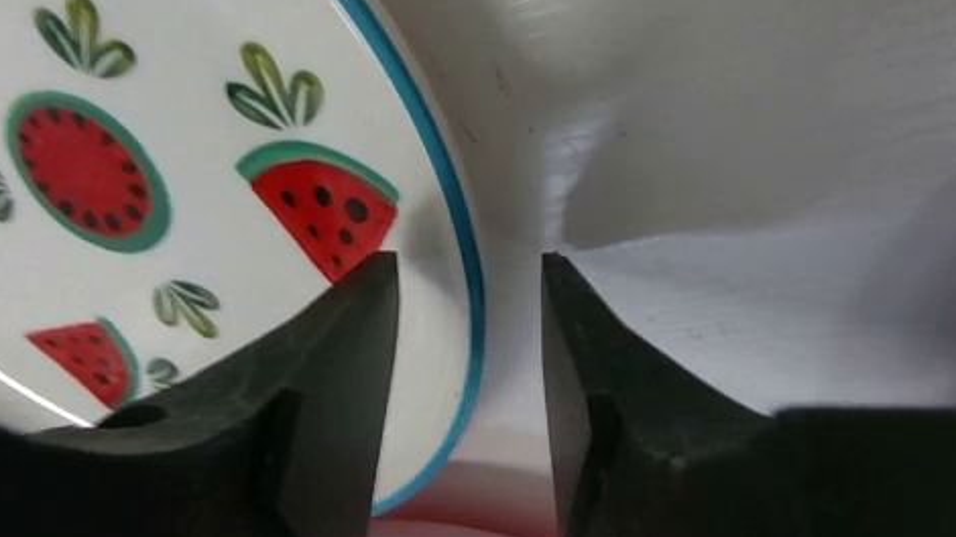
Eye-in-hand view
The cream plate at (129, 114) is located 76mm from the end effector's fingertips.
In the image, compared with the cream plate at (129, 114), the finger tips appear lower.
